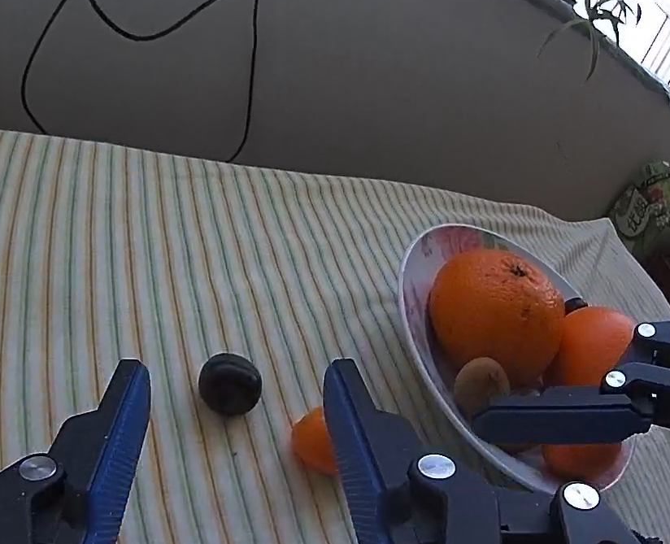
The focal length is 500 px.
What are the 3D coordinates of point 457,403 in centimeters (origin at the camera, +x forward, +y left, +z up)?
(21.2, -5.6, -5.8)

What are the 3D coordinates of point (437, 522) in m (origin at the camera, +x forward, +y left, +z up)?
(0.073, -0.018, -0.040)

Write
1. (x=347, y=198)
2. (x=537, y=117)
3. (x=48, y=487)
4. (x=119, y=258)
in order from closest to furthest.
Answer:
(x=48, y=487), (x=119, y=258), (x=347, y=198), (x=537, y=117)

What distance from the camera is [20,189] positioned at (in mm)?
208

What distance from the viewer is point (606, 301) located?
413 millimetres

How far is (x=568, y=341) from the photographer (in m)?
0.243

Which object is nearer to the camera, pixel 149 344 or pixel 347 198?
pixel 149 344

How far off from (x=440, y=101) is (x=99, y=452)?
0.571 metres

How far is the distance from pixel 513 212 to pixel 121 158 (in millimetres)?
327

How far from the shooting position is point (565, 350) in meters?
0.241

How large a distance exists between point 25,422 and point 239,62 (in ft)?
1.302

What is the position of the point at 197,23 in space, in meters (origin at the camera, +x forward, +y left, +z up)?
(0.398, 0.117, 0.226)

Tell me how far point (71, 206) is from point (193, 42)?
10.49 inches

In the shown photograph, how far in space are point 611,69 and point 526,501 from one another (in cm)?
74.1

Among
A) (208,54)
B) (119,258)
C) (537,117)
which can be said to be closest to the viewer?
(119,258)

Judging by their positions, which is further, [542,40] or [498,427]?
[542,40]

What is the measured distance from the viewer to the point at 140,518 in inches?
5.66

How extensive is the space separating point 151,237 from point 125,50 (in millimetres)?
262

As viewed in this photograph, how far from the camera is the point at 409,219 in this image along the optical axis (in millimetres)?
345

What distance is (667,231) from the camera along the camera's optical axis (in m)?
0.795

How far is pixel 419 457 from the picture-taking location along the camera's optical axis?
8.4 centimetres

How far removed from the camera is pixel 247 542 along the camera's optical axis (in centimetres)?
15.6

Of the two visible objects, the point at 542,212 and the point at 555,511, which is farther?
the point at 542,212
